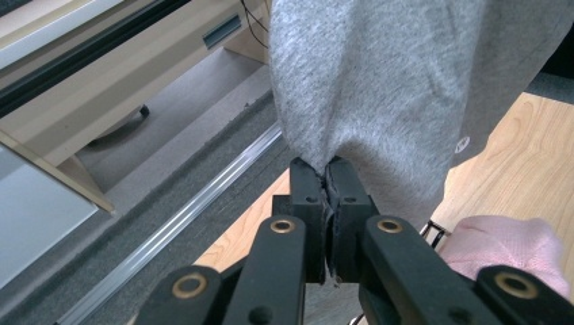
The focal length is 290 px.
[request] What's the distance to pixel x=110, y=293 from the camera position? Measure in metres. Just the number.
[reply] 1.080
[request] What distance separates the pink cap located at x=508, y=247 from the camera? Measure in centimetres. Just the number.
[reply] 17.9
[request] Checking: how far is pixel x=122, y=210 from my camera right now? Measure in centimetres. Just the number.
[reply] 130.5
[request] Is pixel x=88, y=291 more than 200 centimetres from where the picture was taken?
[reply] No
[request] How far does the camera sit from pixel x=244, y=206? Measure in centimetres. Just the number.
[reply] 118.7
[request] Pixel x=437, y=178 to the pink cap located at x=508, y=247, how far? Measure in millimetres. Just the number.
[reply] 70
